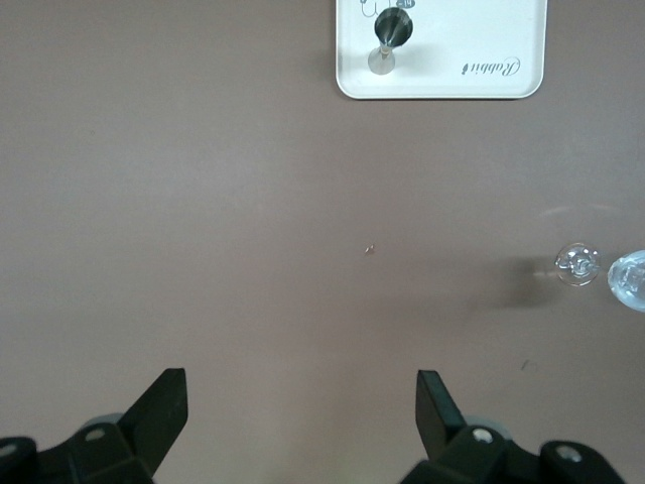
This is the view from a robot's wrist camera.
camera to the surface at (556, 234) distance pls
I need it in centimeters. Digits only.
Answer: 61
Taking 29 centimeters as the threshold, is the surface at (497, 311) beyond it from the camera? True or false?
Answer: true
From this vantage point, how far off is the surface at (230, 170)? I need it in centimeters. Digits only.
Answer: 61
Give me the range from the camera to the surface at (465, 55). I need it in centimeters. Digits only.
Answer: 58
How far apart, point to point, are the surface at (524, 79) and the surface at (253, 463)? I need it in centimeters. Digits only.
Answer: 75
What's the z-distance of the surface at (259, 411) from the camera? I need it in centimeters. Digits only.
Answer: 65
